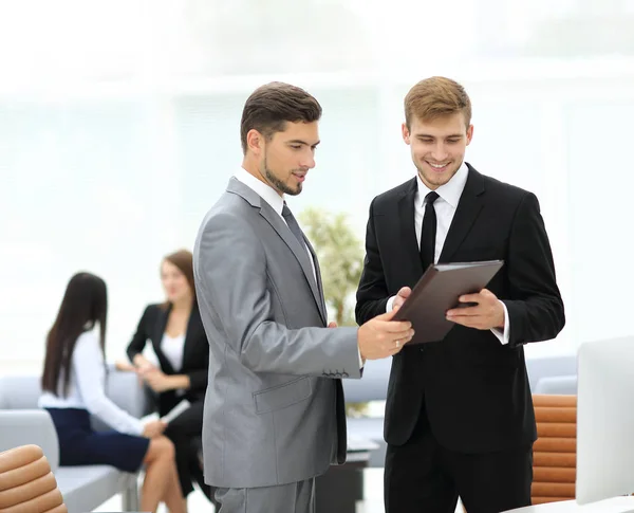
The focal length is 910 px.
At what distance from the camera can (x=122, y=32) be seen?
25.3ft

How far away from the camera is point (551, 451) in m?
3.44

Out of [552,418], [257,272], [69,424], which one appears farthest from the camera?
[69,424]

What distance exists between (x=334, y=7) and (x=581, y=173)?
2.52 m

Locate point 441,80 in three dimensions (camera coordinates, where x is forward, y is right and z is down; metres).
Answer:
(2.45, 0.34, -0.47)

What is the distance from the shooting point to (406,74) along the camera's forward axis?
770 cm

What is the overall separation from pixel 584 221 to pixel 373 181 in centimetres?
184

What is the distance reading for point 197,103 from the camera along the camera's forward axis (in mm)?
7809

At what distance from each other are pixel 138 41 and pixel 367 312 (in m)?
5.76

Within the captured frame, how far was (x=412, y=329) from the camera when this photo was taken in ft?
7.16

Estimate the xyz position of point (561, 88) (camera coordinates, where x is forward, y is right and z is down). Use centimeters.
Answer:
(768, 208, -143)

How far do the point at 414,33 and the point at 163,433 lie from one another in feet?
13.6

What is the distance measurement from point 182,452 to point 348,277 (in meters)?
1.83

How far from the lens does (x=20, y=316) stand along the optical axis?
7.82 m

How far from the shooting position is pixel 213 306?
227cm

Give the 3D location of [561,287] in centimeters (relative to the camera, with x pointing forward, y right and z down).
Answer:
(775, 209, 26)

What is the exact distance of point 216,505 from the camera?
375cm

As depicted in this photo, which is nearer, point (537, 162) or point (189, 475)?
point (189, 475)

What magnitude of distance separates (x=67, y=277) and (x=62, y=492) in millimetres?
3931

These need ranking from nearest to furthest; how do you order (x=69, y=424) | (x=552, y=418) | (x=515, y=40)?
(x=552, y=418) < (x=69, y=424) < (x=515, y=40)

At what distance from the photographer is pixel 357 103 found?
7766 mm

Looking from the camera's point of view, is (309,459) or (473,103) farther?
(473,103)

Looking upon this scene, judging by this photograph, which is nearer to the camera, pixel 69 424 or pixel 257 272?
pixel 257 272
